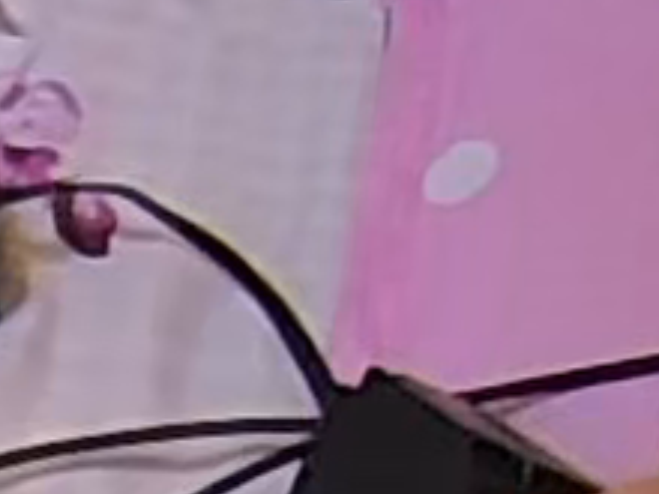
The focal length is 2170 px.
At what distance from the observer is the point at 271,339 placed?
70.2cm

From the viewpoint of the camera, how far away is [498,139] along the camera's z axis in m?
0.73

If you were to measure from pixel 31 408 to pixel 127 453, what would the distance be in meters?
0.04

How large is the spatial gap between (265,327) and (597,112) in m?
0.14

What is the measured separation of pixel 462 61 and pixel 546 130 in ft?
0.18

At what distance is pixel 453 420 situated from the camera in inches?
22.56

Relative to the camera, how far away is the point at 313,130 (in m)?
0.77

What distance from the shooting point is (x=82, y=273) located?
0.72 m

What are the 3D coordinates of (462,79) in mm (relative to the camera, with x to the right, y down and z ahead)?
(47, -59, 762)

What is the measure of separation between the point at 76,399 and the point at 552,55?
0.21 meters

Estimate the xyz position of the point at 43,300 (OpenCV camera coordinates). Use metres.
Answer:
(-0.094, 0.018, 0.717)

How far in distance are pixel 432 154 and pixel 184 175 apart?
8.8cm

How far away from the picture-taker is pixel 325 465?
0.61m

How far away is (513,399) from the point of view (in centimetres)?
63.6

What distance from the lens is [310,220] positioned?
73.8 cm

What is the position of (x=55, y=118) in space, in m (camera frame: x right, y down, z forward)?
(-0.097, -0.046, 0.772)

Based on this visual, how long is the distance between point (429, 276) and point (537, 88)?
105 millimetres

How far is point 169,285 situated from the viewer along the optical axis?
0.72 m
